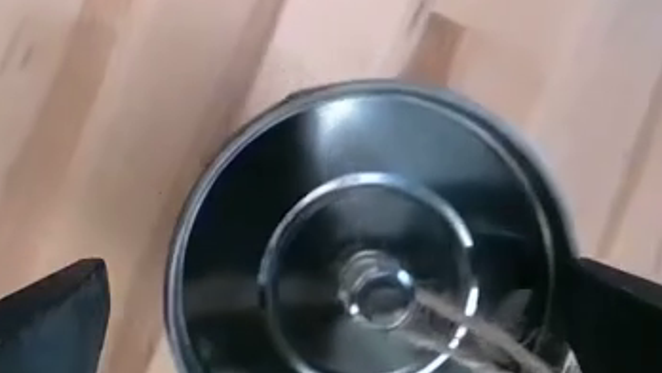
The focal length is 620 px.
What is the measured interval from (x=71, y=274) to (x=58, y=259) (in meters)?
0.10

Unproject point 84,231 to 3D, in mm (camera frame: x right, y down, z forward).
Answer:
(-77, 14, 186)

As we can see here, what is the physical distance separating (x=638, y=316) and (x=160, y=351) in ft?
0.48

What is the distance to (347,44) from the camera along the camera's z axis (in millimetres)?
195

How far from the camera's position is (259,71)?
192 mm

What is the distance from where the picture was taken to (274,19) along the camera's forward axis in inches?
7.53

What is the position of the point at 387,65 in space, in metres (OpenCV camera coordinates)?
(0.018, -0.039, 0.198)

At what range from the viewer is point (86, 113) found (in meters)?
0.18

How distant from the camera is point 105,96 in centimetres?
18.5

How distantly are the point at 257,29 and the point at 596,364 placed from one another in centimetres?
13.6

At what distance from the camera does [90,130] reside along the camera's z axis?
0.18 m

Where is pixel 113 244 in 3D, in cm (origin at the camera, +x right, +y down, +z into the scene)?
(-6.8, 1.8, 18.8)

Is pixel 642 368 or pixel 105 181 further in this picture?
pixel 105 181

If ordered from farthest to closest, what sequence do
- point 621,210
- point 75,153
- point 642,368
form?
point 621,210 > point 75,153 > point 642,368

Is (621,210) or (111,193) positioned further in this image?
(621,210)

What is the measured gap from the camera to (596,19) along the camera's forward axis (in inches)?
8.20

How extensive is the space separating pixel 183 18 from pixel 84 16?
3.0 centimetres

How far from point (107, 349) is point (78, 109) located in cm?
7.6

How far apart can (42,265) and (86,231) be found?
1.7 cm

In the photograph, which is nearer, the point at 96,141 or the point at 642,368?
the point at 642,368

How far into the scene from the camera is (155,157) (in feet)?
0.62

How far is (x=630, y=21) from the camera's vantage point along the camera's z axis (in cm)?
21.0

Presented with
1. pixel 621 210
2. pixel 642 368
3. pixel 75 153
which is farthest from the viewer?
pixel 621 210
